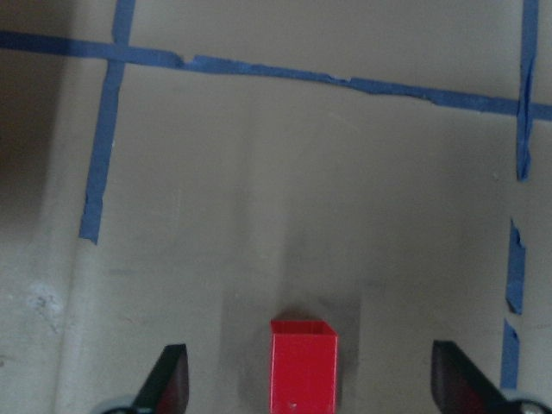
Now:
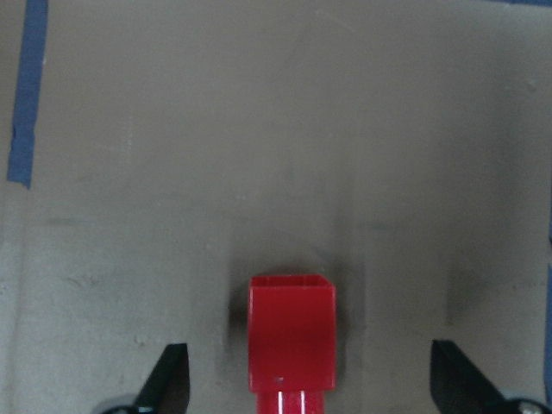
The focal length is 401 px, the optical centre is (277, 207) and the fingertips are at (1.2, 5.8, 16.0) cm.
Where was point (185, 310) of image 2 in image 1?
[216, 345]
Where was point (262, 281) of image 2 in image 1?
[279, 325]
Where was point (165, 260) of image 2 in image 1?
[201, 305]
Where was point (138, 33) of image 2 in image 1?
[188, 121]
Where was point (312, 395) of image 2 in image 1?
out of view
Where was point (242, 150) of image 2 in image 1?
[266, 219]
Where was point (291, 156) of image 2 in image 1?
[305, 225]
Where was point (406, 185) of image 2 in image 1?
[394, 251]
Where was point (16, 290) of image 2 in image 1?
[83, 325]
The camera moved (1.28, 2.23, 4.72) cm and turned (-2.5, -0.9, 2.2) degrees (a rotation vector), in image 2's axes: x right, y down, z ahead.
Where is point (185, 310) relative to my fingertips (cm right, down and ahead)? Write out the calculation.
Match in image 1: (216, 345)
Lens distortion: small
Without the rotation = (216, 345) rotated by (2.5, 0.9, -2.2) degrees = (228, 328)
Disparity in x = 228 - 185 = 43 px
Pixels from centre = 228 - 277 = -49 px
Depth = (focal length * move right - pixels from centre * move ahead) / disparity = (401 * 1.28 - (-49) * 4.72) / 43 = (513.28 - (-231.28)) / 43 = 744.56 / 43 = 17.3 cm
Right of the camera = (x - centre x) * depth / focal length = (185 - 277) * 17.3 / 401 = -4.0 cm
Down from the camera = (y - centre y) * depth / focal length = (310 - 207) * 17.3 / 401 = 4.4 cm
From the fingertips = (right, down, depth) - fingertips = (-4.0, 4.4, 17.3) - (1.2, 5.8, 16.0) = (-5.2, -1.4, 1.3) cm
Between the fingers? no
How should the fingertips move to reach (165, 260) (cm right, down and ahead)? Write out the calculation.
Match in image 1: (201, 305)
Lens distortion: small
Without the rotation = (201, 305) rotated by (2.5, 0.9, -2.2) degrees = (212, 289)
Disparity in x = 212 - 165 = 47 px
Pixels from centre = 212 - 277 = -65 px
Depth = (focal length * move right - pixels from centre * move ahead) / disparity = (401 * 1.28 - (-65) * 4.72) / 47 = (513.28 - (-306.8)) / 47 = 820.08 / 47 = 17.4 cm
Right of the camera = (x - centre x) * depth / focal length = (165 - 277) * 17.4 / 401 = -4.9 cm
Down from the camera = (y - centre y) * depth / focal length = (260 - 207) * 17.4 / 401 = 2.3 cm
From the fingertips = (right, down, depth) - fingertips = (-4.9, 2.3, 17.4) - (1.2, 5.8, 16.0) = (-6.1, -3.5, 1.4) cm
Between the fingers? no
